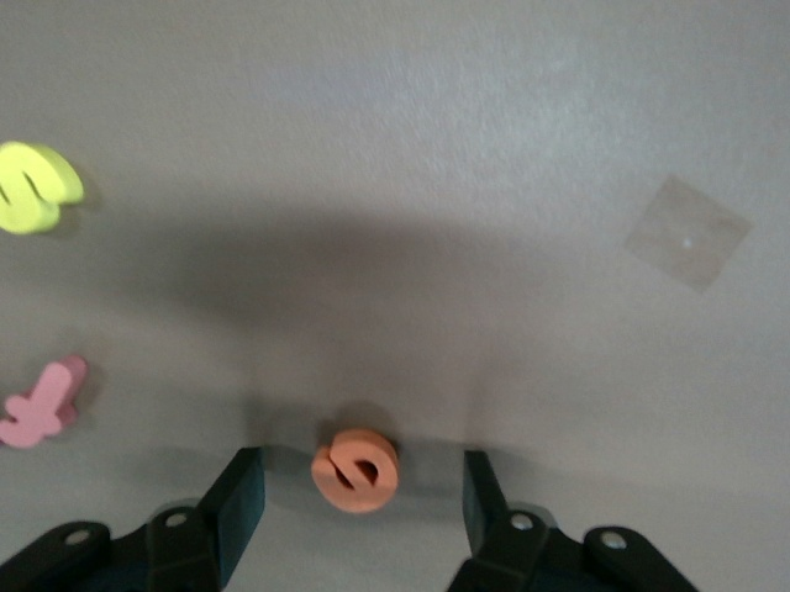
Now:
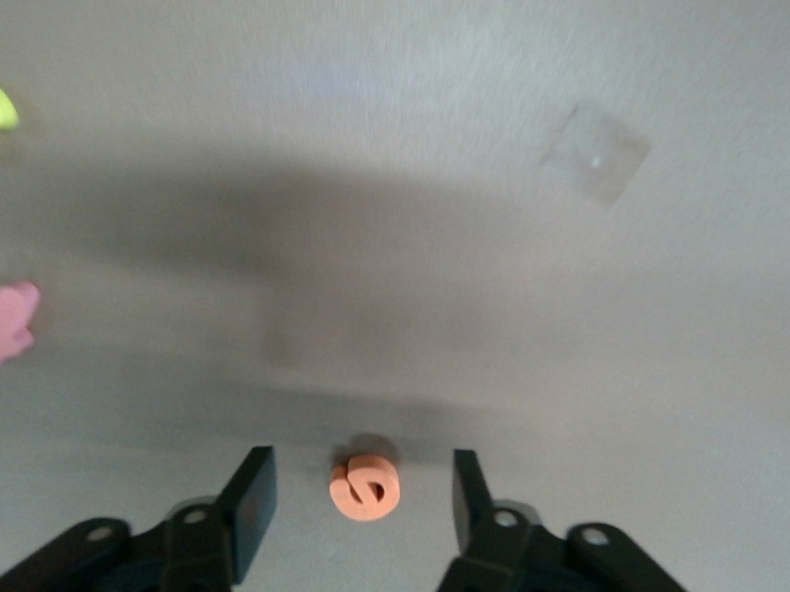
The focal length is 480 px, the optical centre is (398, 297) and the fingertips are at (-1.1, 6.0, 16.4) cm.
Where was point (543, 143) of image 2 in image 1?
[627, 223]
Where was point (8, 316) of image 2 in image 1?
[54, 393]
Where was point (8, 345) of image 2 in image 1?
[49, 422]
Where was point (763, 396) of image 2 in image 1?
out of view
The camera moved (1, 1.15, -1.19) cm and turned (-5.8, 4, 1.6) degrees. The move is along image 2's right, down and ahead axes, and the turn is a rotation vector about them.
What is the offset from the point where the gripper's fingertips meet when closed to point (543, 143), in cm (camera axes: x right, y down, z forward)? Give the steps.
Match in image 1: (627, 223)
Lens distortion: small
Corrected for the turn = (627, 223) rotated by (5.8, -4, -1.6) degrees = (589, 169)
Shift in x = 589 - 543 = 46 px
Pixels from centre = 589 - 398 = 191 px
Depth = (focal length × move right - pixels from centre × move ahead) / shift = (480 × 1 - 191 × (-1.19)) / 46 = (480 - (-227.29)) / 46 = 707.29 / 46 = 15.4 cm
Right of the camera = (x - centre x) × depth / focal length = (543 - 398) × 15.4 / 480 = 4.7 cm
Down from the camera = (y - centre y) × depth / focal length = (143 - 297) × 15.4 / 480 = -4.9 cm
Offset = (right, down, depth) - fingertips = (4.7, -4.9, 15.4) - (-1.1, 6.0, 16.4) = (5.8, -10.9, -1.0) cm
Would the fingertips close on that exact spot? no
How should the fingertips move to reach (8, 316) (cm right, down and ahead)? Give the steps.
Match in image 1: (54, 393)
Lens distortion: small
Corrected for the turn = (54, 393) rotated by (5.8, -4, -1.6) degrees = (9, 357)
Shift in y = 357 - 316 = 41 px
Pixels from centre = 357 - 297 = 60 px
Depth = (focal length × move down - pixels from centre × move ahead) / shift = (480 × 1.15 - 60 × (-1.19)) / 41 = (552 - (-71.4)) / 41 = 623.4 / 41 = 15.2 cm
Right of the camera ≈ -12.5 cm
Down from the camera ≈ 0.6 cm
Offset = (right, down, depth) - fingertips = (-12.5, 0.6, 15.2) - (-1.1, 6.0, 16.4) = (-11.4, -5.4, -1.2) cm
Would the fingertips close on that exact spot? no
